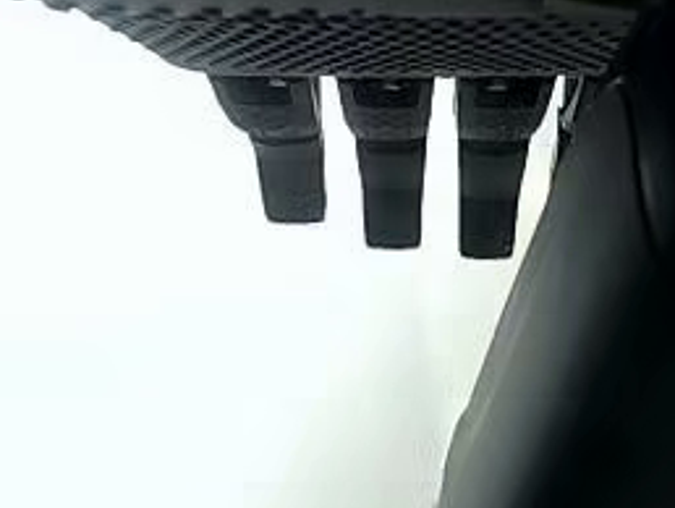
**Question:** Determine whether point column 417, row 98 or point column 231, row 64 is closer to the camera.
**Answer:** Point column 231, row 64.

**Question:** Taking 90 millimetres as the threshold, is point column 289, row 140 beyond it from the camera?
**Answer:** Yes.

**Question:** how far point column 417, row 98 from point column 644, row 14
**Answer:** Around 91 millimetres.

**Question:** Point column 587, row 236: more than 80 millimetres from the lens or not?
**Answer:** No.

